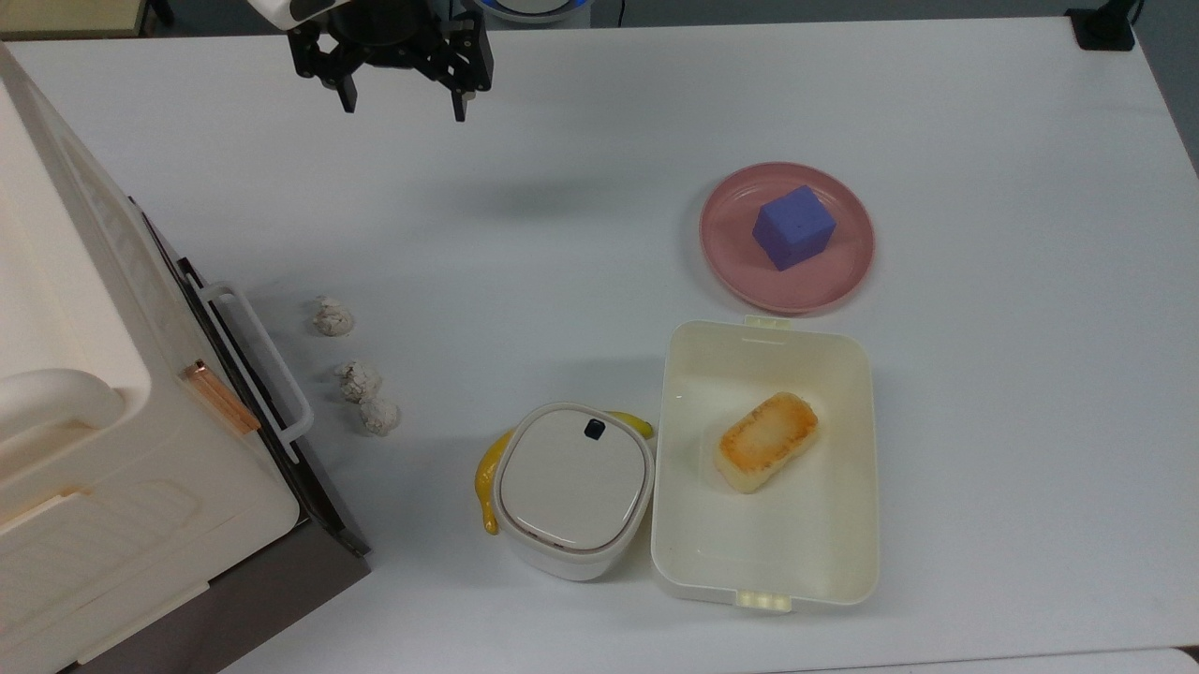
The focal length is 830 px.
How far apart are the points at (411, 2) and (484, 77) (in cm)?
9.7
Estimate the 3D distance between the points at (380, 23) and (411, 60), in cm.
5.8
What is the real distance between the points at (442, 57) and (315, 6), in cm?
14.3
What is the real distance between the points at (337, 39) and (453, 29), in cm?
8.8
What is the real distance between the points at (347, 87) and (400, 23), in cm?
12.8
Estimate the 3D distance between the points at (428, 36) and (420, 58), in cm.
2.3
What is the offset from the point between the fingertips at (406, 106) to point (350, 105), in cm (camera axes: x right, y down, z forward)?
-4.4, 0.2, -1.2
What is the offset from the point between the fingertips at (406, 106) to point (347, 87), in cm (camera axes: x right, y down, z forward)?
-4.2, -0.8, -2.7
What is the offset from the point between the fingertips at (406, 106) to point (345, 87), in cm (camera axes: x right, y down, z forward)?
-4.3, -0.7, -3.1
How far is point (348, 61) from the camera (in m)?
0.639
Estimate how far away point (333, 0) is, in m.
0.528
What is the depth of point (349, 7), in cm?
56.0
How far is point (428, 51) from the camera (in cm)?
63.2
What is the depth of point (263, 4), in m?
0.508
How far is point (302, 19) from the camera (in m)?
0.525
